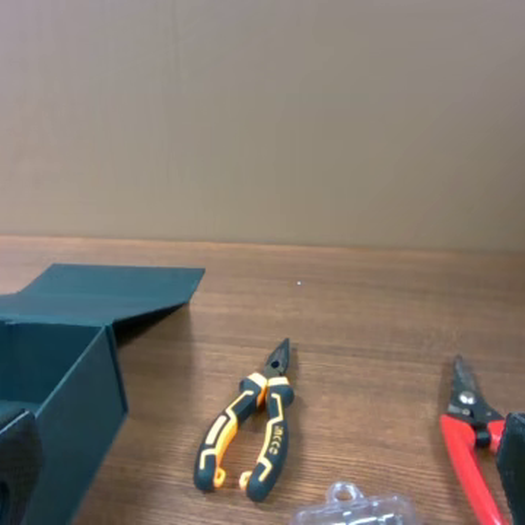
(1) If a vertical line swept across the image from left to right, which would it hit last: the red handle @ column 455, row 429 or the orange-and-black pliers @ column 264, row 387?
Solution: the red handle
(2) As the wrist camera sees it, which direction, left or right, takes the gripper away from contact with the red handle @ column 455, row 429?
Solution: left
